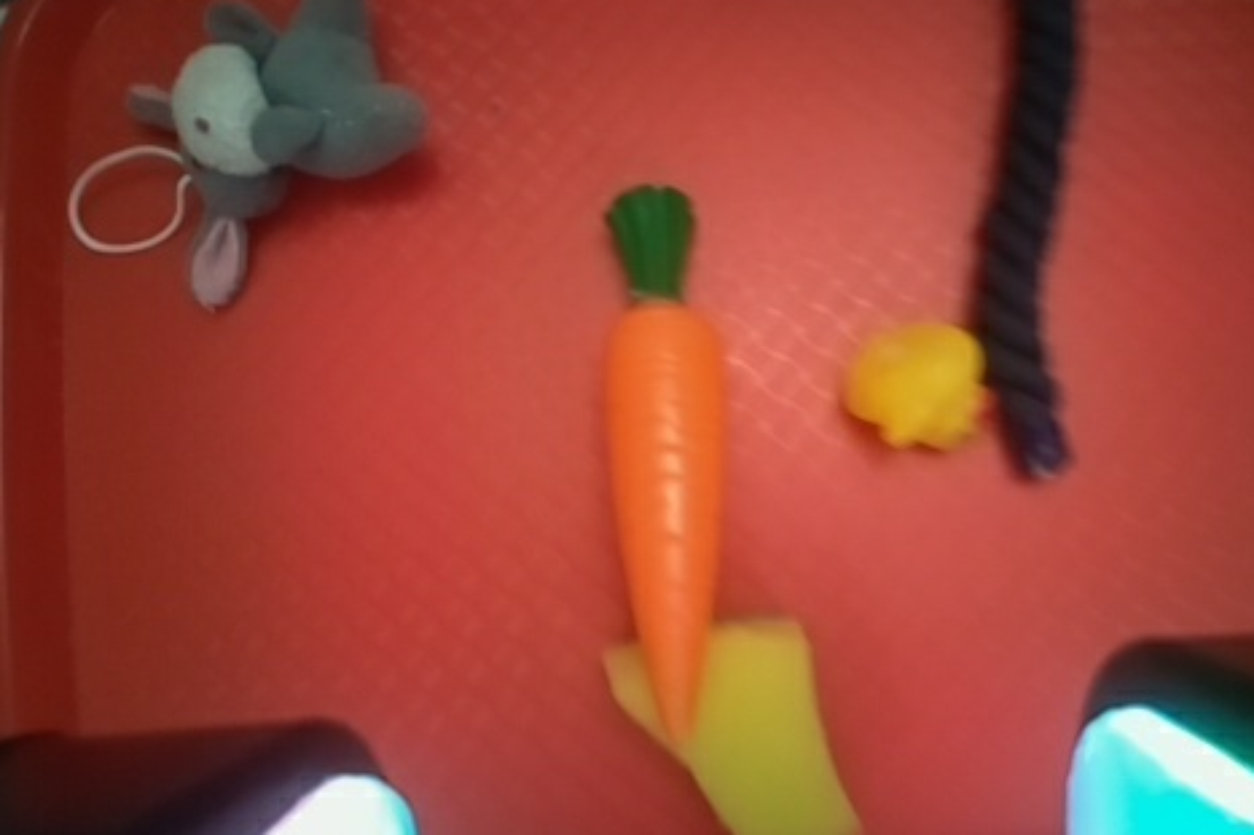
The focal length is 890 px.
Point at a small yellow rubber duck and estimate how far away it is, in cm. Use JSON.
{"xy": [917, 377], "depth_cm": 20.2}
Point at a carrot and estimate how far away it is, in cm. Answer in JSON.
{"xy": [667, 350], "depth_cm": 20.1}
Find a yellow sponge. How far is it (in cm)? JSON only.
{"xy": [755, 753], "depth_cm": 18.9}
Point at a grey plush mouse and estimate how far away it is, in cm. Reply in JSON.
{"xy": [267, 100], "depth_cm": 20.4}
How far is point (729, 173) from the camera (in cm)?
23.2
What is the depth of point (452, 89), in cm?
23.5
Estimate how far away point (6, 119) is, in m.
0.224
